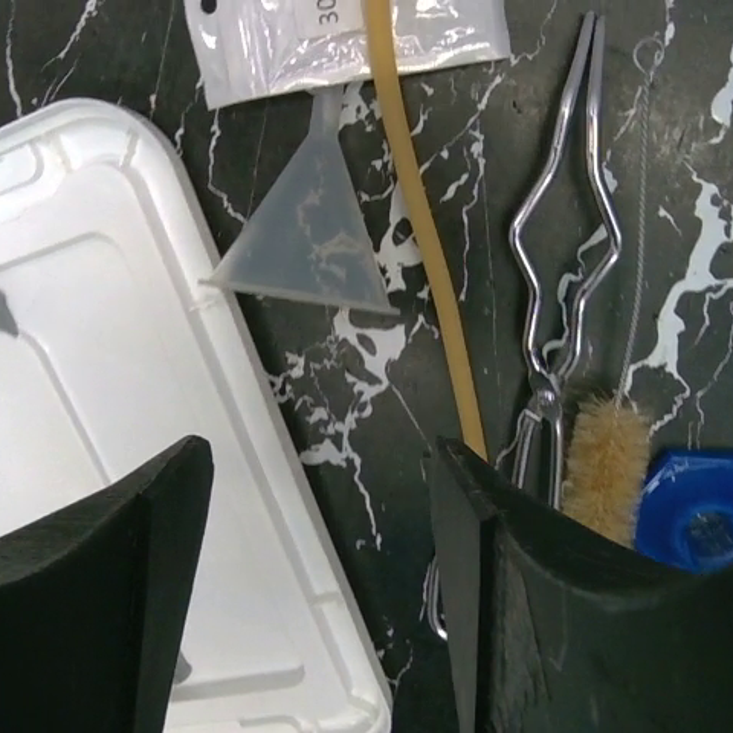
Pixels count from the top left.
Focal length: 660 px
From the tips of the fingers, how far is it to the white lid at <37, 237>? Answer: about 15.9 centimeters
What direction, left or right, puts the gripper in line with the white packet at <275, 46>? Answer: left
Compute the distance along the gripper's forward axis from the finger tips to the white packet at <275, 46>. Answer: about 12.2 centimeters
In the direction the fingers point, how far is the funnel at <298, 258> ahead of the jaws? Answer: about 9.9 centimeters
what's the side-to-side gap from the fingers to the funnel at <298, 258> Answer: left: 0.9 centimeters
